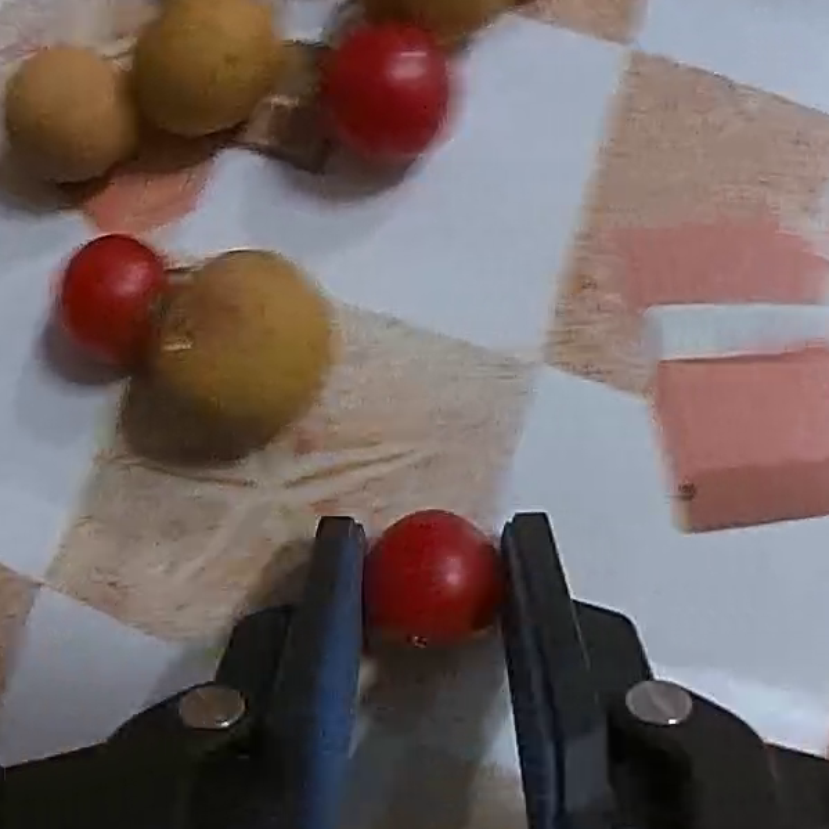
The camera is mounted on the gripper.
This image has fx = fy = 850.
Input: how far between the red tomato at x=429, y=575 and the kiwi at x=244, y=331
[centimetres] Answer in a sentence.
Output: In the real scene, the red tomato at x=429, y=575 and the kiwi at x=244, y=331 are separated by 4.2 cm, point to point.
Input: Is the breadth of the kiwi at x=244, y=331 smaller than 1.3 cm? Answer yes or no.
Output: No.
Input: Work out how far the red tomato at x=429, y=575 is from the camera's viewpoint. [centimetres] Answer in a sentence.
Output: Seen from the camera, the red tomato at x=429, y=575 lies at a depth of 11.1 cm.
